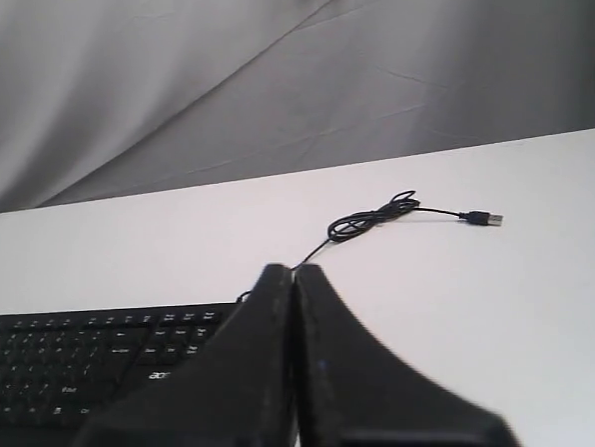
(1) how far is the keyboard near (78,362) off the gripper centerline, left or right? Measure in cm. No need to be exact.
Solution: left 17
(2) quick one: wrist camera frame, up or down for the fingers to point at the keyboard near (78,362)
Solution: down
(3) What's the approach-axis offset to the keyboard near (78,362) from the fingertips? Measure in cm. No need to be exact.
Solution: 24
